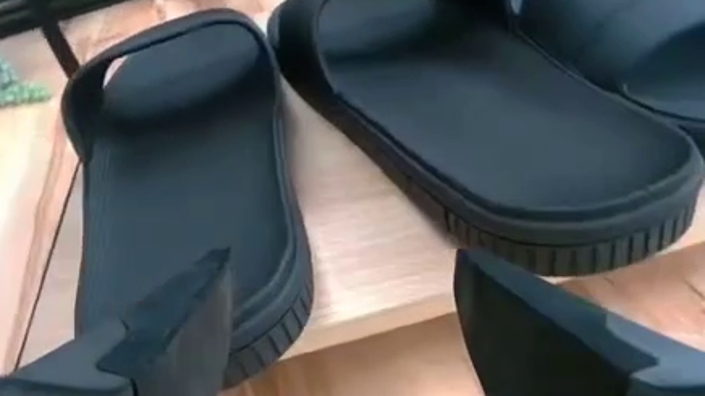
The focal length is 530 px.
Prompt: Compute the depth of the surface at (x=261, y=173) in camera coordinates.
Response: 19.9 cm

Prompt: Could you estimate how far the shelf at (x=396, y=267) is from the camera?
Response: 19.3 cm

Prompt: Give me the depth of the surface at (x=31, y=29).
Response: 62.3 cm

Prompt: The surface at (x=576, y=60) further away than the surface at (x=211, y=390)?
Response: Yes

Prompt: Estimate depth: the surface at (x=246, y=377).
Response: 15.3 cm

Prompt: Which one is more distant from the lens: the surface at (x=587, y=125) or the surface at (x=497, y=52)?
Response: The surface at (x=497, y=52)

